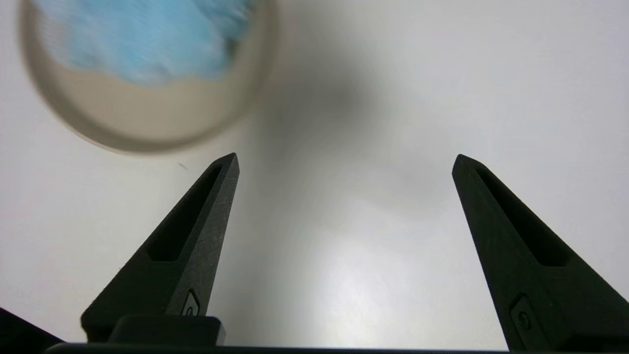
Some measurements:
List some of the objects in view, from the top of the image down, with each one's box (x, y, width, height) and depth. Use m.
light blue cloth: [33, 0, 220, 85]; 0.287 m
beige plate: [21, 0, 257, 152]; 0.288 m

